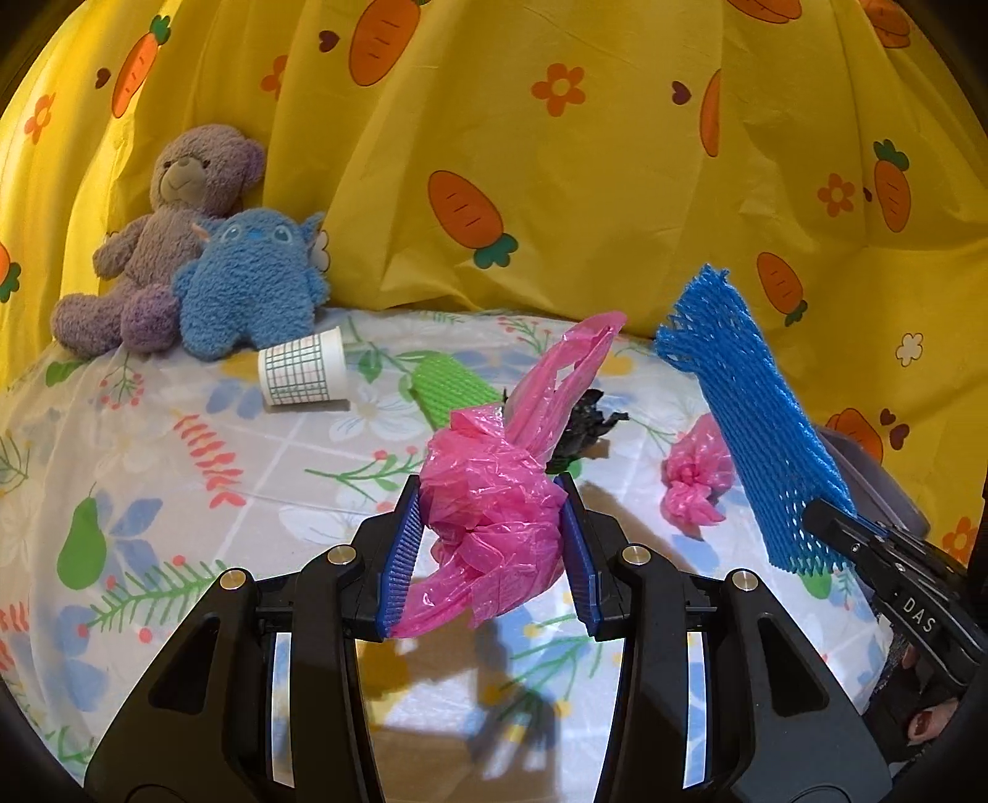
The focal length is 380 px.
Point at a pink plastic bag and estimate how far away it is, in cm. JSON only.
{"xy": [492, 506], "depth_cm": 9.5}
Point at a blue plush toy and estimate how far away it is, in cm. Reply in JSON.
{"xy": [252, 288], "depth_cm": 33.8}
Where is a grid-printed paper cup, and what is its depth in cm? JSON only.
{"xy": [307, 369], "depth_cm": 28.6}
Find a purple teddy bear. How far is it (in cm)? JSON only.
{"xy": [204, 171], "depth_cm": 33.1}
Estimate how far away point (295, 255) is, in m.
0.39
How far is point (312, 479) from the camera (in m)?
0.25
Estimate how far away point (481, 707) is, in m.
0.14
